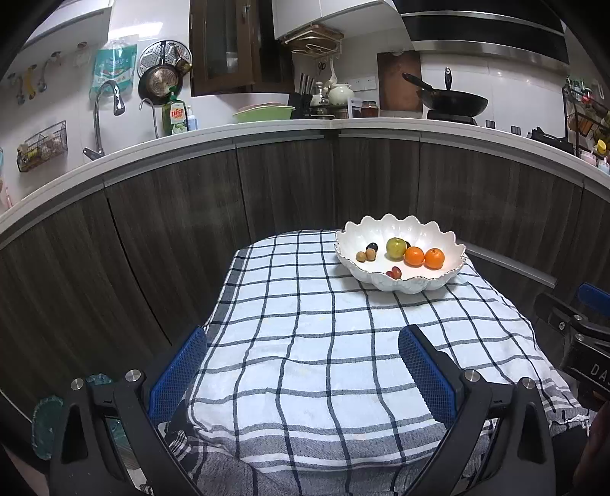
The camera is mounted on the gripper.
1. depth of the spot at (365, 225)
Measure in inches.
~22.2 in
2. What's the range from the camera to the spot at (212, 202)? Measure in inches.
~25.2 in
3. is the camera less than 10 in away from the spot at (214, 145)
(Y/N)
N
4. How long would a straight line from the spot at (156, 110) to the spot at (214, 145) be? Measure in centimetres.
~57.2 cm
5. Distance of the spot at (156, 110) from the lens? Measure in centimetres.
~74.9 cm
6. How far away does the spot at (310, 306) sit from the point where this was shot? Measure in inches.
~16.0 in
